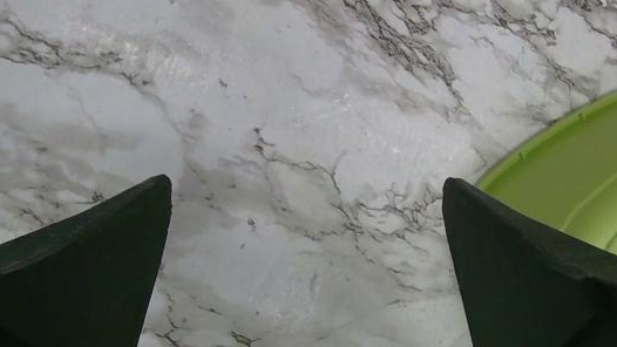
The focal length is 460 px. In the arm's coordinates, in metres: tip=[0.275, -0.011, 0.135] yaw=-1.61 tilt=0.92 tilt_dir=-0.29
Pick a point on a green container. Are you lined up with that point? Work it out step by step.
Green container: pixel (608, 176)
Spot straight below the gripper: (248, 163)
Gap right in the image ≈ 0.202 m
Gap up in the image ≈ -0.007 m
Image right, in the arm's axes = (cos(yaw), sin(yaw)) = (cos(-1.61), sin(-1.61)) = (-0.039, -0.999)
Image up, in the arm's axes = (-sin(yaw), cos(yaw)) = (0.999, -0.039)
Move = gap right · image right + gap up · image up = 0.202 · (-0.039, -0.999) + (-0.007) · (0.999, -0.039) = (-0.015, -0.202) m
New position = tip + move = (0.275, -0.011) + (-0.015, -0.202) = (0.260, -0.213) m
Distance to move = √((-0.015)² + (-0.202)²) = 0.203 m
Lined up (within 0.02 m)? 0.203 ≥ 0.02, so no
